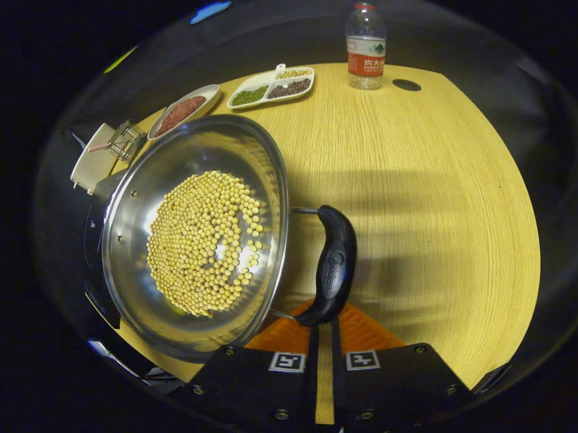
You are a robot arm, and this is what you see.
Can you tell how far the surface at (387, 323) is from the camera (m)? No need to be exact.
approx. 0.13 m

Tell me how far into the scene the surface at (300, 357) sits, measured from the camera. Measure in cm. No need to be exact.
approx. 6 cm

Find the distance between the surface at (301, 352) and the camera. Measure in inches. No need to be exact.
approx. 3 in

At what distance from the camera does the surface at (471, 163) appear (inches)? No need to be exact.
approx. 6 in

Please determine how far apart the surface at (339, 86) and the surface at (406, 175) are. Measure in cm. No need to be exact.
approx. 23 cm

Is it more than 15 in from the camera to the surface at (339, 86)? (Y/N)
N

